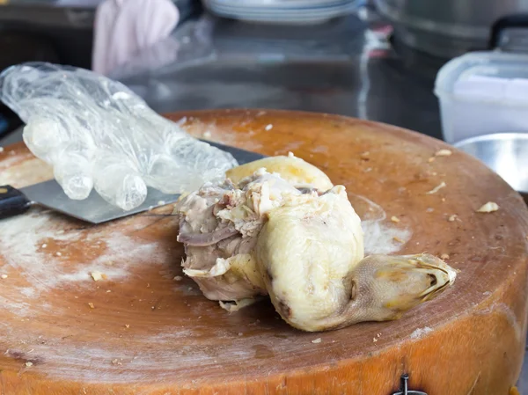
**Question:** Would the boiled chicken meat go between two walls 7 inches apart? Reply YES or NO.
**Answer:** YES

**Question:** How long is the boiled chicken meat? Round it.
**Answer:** ~7 inches

